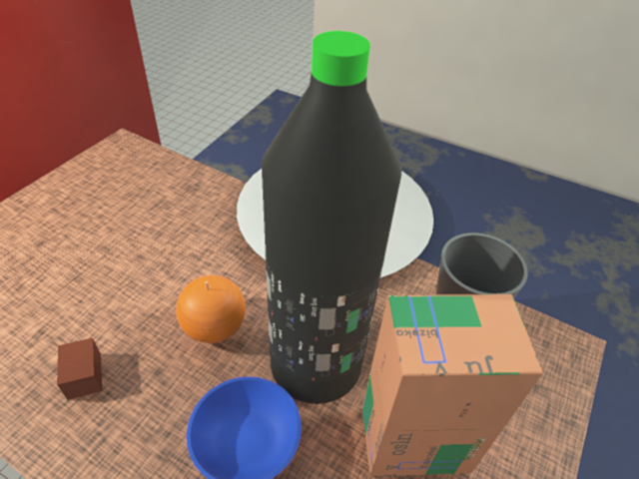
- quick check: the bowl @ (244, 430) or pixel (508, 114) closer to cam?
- The bowl @ (244, 430)
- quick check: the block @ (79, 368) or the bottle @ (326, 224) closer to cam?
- The bottle
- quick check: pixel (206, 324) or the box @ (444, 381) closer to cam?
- The box @ (444, 381)
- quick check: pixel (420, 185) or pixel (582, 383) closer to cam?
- Pixel (582, 383)
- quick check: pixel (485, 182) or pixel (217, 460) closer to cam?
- Pixel (217, 460)
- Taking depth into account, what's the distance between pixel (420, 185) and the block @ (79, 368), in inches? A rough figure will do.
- 18 inches
